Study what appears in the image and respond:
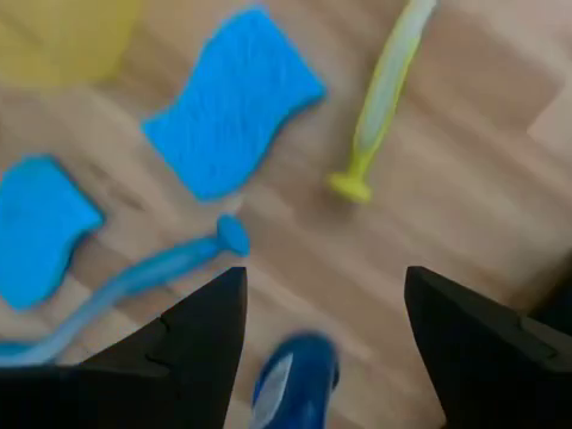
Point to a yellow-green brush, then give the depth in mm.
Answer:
(385, 97), 224 mm

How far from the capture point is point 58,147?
0.277 meters

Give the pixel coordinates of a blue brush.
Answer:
(122, 292)

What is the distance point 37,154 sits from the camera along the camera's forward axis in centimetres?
28.1

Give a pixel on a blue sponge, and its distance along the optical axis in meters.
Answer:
[235,101], 0.231 meters

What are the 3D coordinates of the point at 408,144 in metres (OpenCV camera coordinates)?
(0.074, -0.042, 0.231)

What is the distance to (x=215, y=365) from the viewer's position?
7.8 centimetres

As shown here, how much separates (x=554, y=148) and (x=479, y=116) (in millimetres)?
46

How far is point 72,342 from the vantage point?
1.020 feet

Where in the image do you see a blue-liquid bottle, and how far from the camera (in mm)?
(294,380), 231 mm

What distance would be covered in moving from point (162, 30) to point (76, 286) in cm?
19.9

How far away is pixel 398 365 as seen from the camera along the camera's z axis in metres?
0.263

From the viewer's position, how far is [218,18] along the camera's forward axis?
9.26 inches

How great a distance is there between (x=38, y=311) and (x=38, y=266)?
4.6cm

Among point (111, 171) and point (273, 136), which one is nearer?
point (273, 136)

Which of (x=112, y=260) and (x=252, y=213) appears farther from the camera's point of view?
(x=112, y=260)

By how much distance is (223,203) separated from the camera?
261 mm

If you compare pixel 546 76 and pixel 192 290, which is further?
pixel 192 290

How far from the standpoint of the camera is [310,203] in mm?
251

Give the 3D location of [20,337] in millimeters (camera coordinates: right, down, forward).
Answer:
(-219, 102, 323)

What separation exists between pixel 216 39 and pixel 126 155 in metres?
0.101
